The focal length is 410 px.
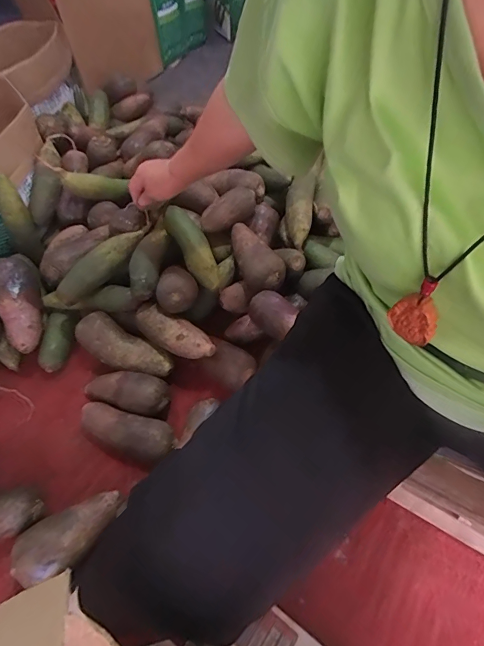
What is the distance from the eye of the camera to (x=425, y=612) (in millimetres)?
554

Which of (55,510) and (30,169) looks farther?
(30,169)

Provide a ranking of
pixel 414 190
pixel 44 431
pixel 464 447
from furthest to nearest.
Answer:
pixel 44 431, pixel 464 447, pixel 414 190

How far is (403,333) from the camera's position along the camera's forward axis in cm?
30.4

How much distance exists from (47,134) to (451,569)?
1.144m

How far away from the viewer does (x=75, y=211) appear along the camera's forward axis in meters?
0.929

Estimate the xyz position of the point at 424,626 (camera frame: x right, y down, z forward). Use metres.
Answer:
(0.241, 0.401, 0.545)

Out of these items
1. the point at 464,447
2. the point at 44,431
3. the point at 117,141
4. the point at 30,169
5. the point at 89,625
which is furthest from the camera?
the point at 117,141

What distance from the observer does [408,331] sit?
0.978ft

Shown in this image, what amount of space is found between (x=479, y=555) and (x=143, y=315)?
63.9 cm

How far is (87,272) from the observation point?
74.9cm

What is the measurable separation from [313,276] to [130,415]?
0.413 m

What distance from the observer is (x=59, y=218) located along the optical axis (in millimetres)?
920

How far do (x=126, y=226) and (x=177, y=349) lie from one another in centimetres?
27.9

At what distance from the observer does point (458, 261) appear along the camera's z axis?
0.237 meters

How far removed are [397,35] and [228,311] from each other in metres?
0.619

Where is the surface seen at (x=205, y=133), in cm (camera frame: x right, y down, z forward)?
(-4.8, -24.5, 53.6)

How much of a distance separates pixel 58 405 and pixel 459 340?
0.679 metres

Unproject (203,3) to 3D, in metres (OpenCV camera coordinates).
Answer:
(-0.148, -1.227, 1.587)

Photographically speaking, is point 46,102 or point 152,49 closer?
point 46,102

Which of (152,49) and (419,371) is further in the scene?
(152,49)

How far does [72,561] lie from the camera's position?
0.565 meters

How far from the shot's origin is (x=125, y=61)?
4.492 ft
